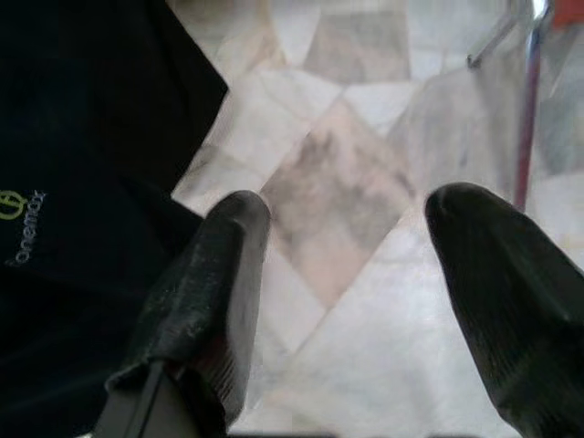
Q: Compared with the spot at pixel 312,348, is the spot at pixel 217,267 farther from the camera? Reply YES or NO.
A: NO
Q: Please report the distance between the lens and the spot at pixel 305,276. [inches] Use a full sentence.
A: From the lens, the spot at pixel 305,276 is about 29.2 inches away.
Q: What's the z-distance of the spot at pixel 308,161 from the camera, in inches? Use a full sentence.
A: The spot at pixel 308,161 is at a depth of 33.3 inches.
